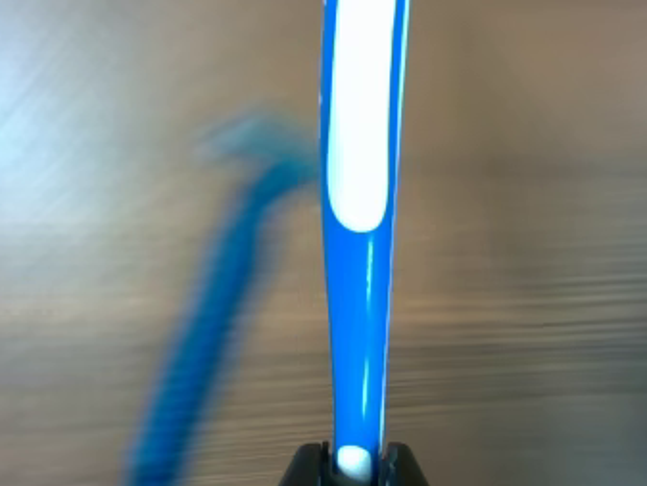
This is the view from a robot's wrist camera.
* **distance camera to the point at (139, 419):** 18.8 cm
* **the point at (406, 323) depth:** 19.1 cm
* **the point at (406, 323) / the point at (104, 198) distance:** 9.6 cm
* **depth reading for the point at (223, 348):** 18.8 cm
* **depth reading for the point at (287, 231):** 18.6 cm
